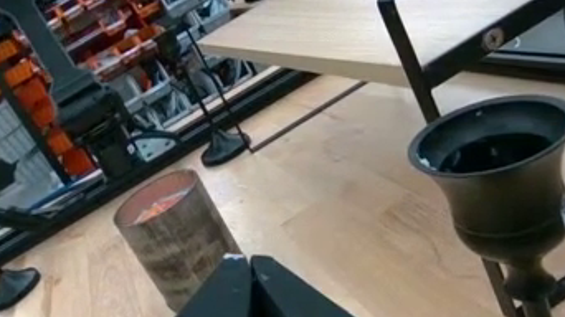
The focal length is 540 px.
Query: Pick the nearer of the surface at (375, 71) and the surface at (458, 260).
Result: the surface at (375, 71)
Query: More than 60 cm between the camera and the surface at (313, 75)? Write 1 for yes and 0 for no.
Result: 1
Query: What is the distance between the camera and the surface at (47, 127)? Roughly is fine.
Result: 258 cm
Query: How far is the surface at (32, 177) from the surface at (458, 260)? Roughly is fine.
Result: 284 cm
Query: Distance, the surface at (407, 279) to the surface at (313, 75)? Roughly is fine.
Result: 50 cm
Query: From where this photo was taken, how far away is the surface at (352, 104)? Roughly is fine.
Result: 65 cm
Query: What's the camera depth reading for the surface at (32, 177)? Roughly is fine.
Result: 276 cm
